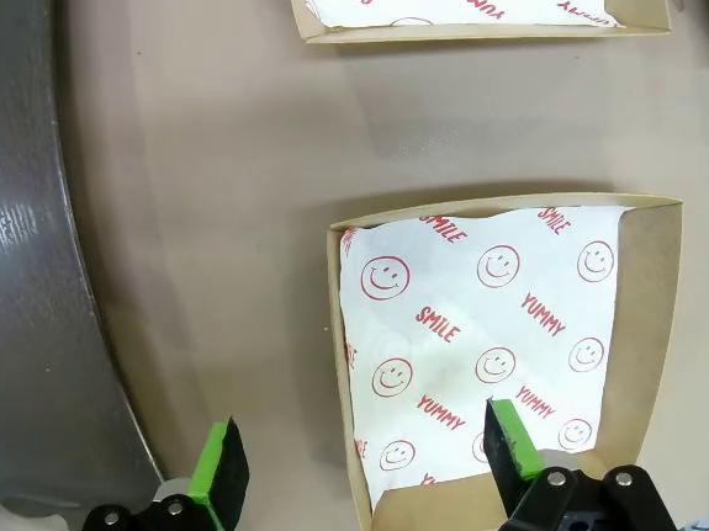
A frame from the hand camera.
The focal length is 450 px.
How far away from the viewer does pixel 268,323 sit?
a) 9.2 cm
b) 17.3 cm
b
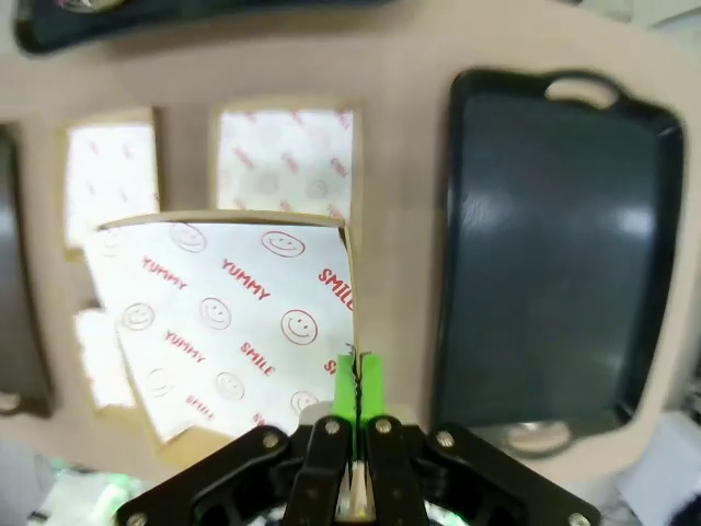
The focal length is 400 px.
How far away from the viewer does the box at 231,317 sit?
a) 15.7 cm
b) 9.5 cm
a
